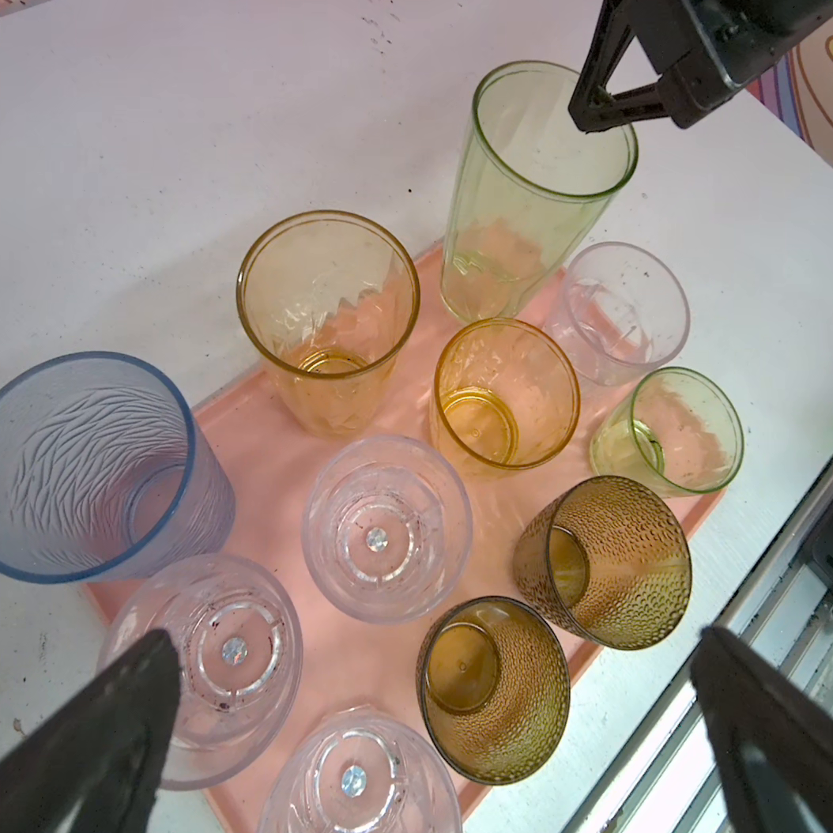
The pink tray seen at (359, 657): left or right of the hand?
left

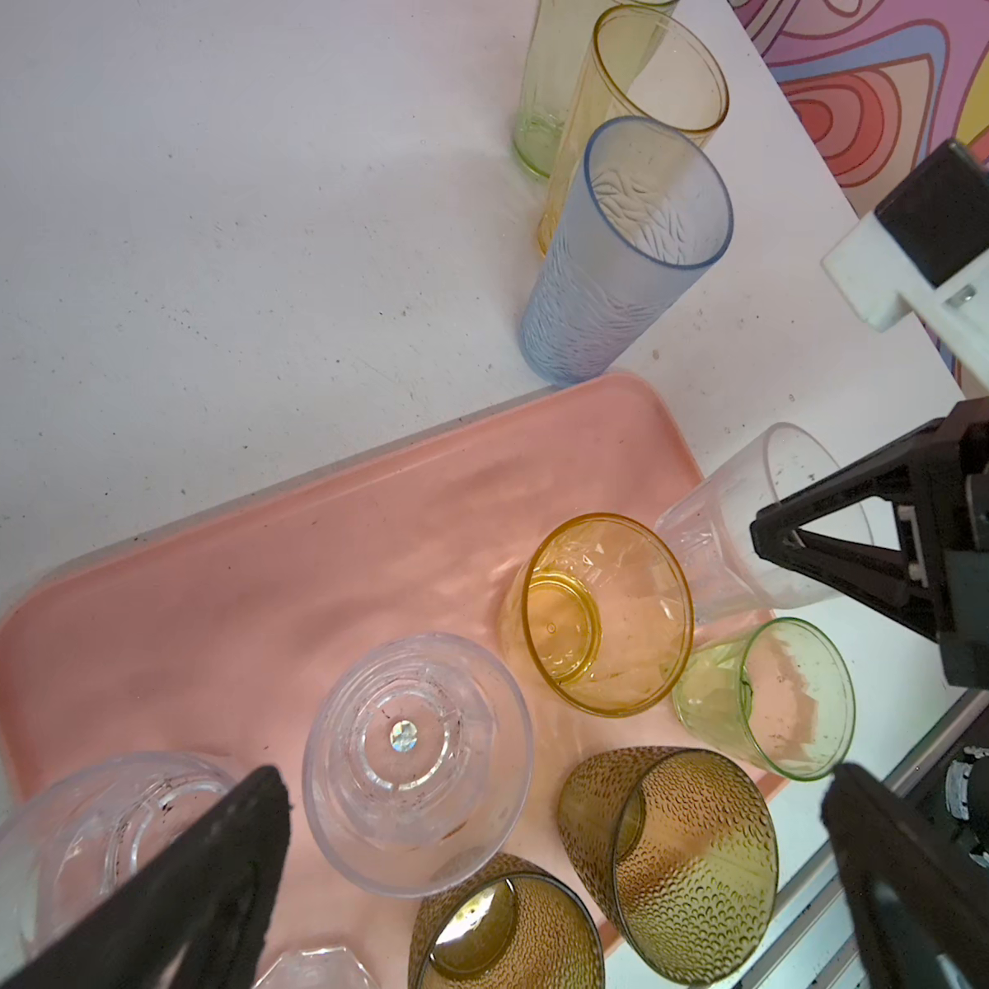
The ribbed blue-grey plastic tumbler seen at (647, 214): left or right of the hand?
right

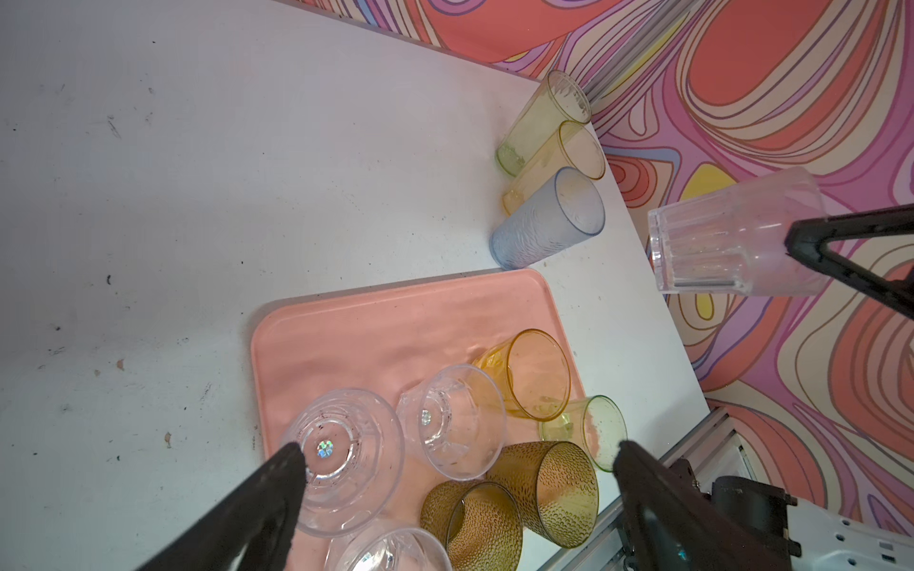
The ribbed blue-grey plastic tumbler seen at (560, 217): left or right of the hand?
right

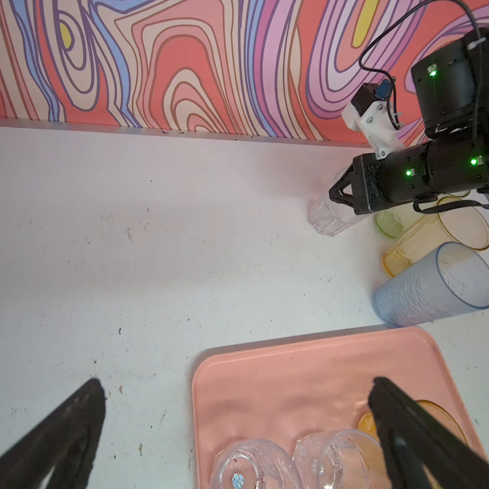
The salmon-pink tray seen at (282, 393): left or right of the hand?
right

